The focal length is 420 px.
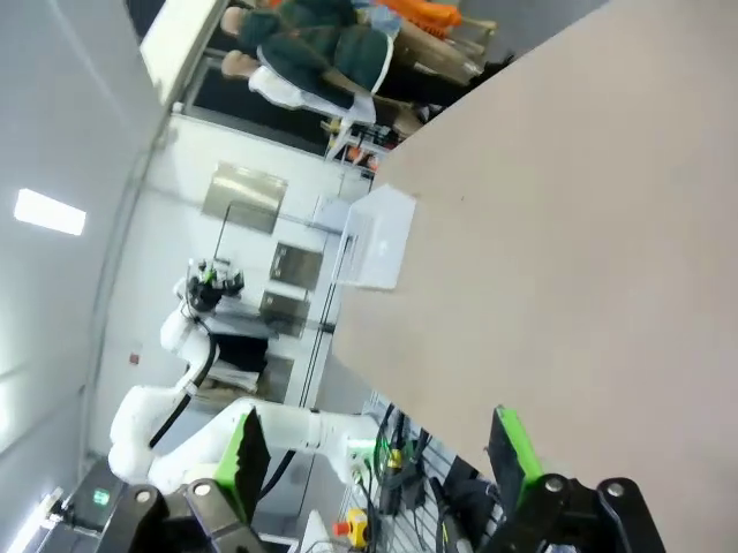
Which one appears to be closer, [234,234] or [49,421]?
[49,421]

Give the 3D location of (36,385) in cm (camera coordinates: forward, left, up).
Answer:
(223.9, 236.4, -66.1)

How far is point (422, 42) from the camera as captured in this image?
213.7cm

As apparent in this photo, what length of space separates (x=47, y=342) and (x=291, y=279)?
98.15 inches

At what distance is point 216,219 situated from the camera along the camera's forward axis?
404.2 centimetres

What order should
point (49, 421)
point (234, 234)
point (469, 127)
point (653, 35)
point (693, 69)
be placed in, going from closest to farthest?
1. point (693, 69)
2. point (653, 35)
3. point (469, 127)
4. point (49, 421)
5. point (234, 234)

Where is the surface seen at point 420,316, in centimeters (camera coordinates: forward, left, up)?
(70.4, -8.4, -4.1)

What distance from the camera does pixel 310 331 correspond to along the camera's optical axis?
4.39m

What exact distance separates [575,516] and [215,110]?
4.77 meters

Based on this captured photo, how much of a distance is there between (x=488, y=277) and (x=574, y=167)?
18.7 centimetres

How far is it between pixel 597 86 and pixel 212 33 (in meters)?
4.94

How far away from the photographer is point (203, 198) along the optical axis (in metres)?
4.00

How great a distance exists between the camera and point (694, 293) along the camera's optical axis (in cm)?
25.2

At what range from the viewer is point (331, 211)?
4.24m

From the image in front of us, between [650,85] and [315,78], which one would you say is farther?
[315,78]

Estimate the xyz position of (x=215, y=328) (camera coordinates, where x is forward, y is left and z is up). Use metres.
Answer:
(4.072, 1.584, -0.377)

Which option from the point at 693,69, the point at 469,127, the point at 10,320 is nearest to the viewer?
the point at 693,69

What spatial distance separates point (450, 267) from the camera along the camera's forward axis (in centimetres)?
64.6

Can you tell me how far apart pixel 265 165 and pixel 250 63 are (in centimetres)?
202.0

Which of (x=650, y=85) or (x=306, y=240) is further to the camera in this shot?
(x=306, y=240)

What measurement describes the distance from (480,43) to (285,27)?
68.92 inches

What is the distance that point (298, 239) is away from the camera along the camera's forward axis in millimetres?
4314

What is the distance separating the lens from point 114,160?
2.91 metres
